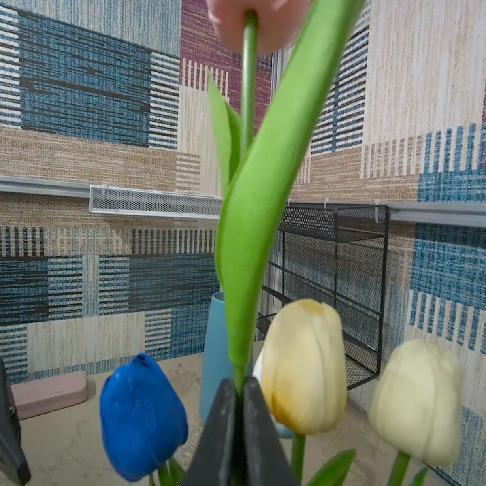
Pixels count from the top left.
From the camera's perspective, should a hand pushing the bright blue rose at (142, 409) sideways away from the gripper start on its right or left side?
right
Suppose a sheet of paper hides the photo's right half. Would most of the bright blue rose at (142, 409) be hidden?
no
